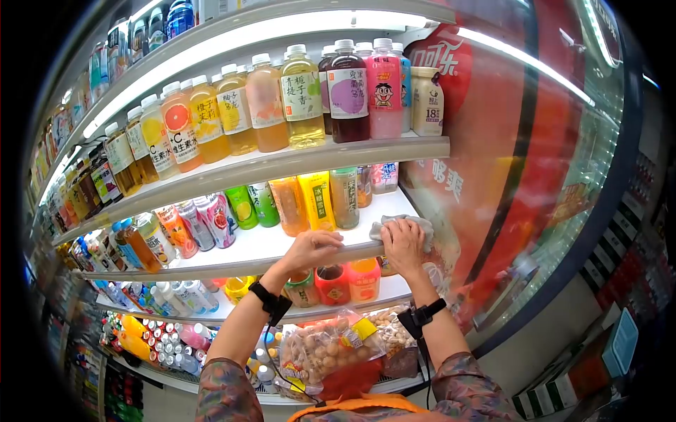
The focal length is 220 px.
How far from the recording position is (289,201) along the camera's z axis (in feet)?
1.498

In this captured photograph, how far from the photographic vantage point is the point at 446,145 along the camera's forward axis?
0.359 meters

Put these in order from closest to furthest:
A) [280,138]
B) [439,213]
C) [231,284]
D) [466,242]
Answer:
[280,138] < [466,242] < [439,213] < [231,284]

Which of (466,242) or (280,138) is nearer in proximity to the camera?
(280,138)

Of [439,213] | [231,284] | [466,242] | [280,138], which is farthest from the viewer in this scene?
[231,284]

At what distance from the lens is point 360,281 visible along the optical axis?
23.24 inches

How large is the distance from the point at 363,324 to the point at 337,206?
0.344 metres

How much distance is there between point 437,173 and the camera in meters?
0.470

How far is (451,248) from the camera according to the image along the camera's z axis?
0.452m

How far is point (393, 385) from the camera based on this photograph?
62.5 centimetres

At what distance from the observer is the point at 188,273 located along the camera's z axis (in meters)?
0.439

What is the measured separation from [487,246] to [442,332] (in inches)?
7.13

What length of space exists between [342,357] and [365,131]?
22.56 inches

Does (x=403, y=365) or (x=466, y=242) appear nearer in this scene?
(x=466, y=242)

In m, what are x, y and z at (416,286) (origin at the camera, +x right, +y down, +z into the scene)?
(0.124, 0.137, 0.397)

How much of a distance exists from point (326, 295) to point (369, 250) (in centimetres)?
21.9

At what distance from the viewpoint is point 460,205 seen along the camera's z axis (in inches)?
22.21

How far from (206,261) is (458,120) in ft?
2.155

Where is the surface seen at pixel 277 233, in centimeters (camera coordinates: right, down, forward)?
(-21.8, 5.1, 59.9)

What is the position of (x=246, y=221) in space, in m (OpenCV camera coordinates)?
(-0.285, 0.015, 0.529)

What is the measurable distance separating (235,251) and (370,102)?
0.455m

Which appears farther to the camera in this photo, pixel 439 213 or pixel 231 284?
pixel 231 284

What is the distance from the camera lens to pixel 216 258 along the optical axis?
45.7cm
